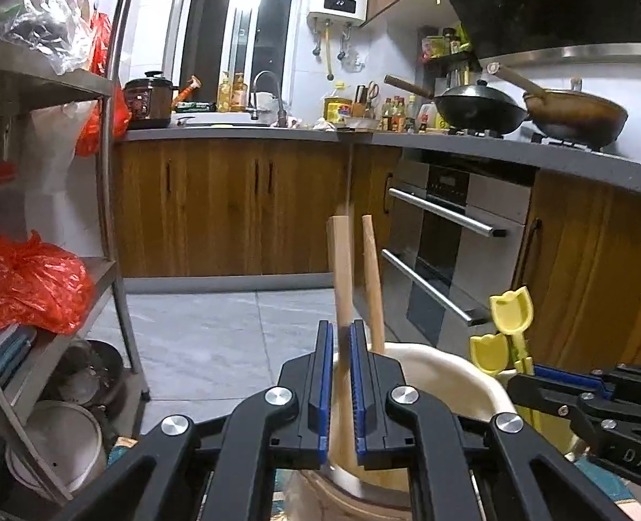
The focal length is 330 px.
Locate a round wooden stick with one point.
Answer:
[342,275]

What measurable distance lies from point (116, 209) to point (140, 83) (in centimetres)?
60.3

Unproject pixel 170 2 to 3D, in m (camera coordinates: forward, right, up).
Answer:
(1.330, -0.889, 1.455)

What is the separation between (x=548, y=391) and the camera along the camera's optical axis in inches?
5.19

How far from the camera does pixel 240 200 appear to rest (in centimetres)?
145.3

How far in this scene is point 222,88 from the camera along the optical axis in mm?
1775

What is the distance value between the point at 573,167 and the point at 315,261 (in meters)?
1.33

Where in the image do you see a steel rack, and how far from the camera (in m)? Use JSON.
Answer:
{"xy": [107, 194], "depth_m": 0.663}

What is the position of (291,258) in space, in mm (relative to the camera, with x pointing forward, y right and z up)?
(1614, -143, 8)

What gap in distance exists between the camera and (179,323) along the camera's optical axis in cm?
131.0

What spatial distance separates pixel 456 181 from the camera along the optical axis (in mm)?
770

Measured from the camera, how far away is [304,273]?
5.451 feet

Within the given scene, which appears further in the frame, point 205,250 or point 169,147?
point 205,250

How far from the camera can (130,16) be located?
1230 mm

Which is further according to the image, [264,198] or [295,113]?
[295,113]

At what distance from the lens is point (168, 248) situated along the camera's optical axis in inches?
56.97

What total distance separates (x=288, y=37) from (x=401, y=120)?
3.194ft

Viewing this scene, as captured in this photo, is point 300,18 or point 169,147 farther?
point 300,18

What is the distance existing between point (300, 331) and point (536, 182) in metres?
1.06
